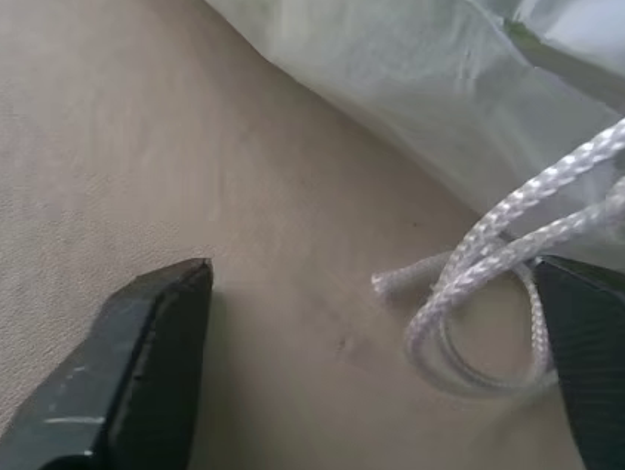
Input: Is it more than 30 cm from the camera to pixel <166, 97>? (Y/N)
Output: N
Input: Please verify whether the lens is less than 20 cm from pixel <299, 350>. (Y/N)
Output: Y
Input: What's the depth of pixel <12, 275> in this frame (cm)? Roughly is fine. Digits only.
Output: 10
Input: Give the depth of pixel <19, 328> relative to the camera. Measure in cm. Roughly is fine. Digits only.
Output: 9
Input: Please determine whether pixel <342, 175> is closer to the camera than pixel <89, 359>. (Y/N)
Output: N
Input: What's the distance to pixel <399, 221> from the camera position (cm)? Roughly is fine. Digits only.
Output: 13
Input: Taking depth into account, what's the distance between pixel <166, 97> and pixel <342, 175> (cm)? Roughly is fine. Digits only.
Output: 4
